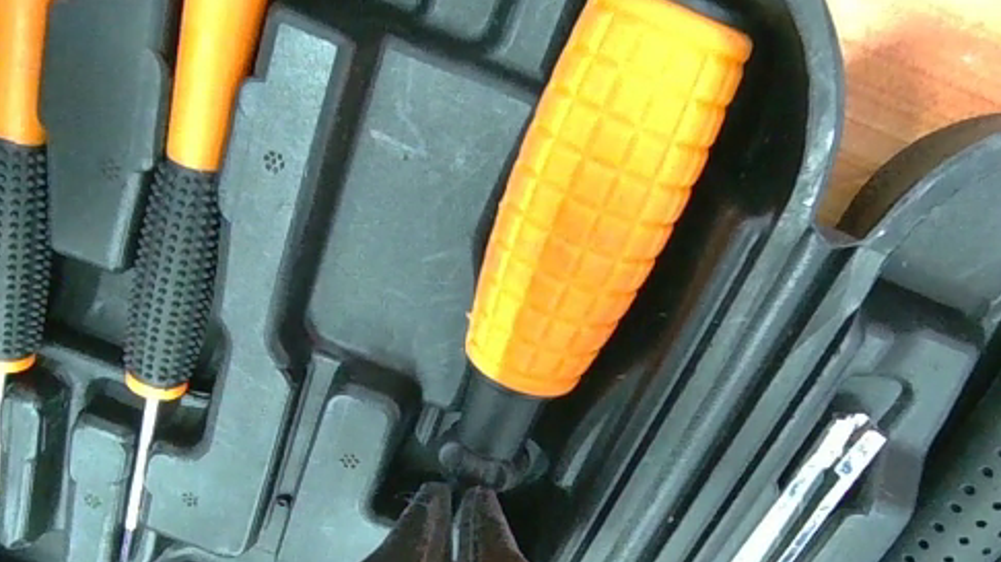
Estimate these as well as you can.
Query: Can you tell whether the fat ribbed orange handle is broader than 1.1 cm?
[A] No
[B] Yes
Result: B
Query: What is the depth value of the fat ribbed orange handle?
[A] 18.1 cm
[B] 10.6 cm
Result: B
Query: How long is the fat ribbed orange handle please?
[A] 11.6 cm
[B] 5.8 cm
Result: B
